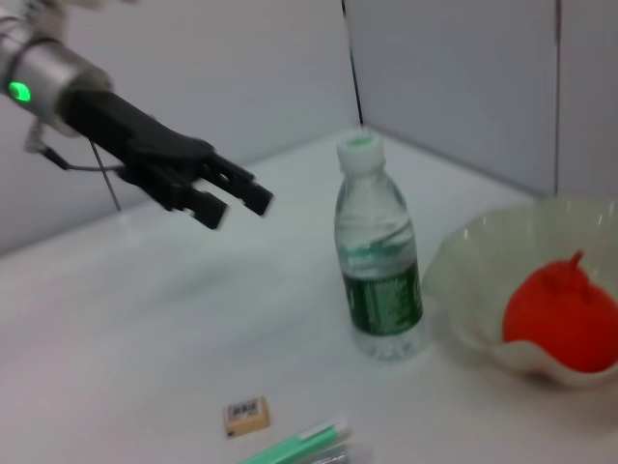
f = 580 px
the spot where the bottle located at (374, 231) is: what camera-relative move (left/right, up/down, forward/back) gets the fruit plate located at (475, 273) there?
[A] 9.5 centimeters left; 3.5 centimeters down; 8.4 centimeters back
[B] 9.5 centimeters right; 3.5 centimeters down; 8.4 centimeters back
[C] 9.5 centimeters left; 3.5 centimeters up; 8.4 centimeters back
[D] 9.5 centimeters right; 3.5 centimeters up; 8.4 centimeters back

C

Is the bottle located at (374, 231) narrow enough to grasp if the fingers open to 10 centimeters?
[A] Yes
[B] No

A

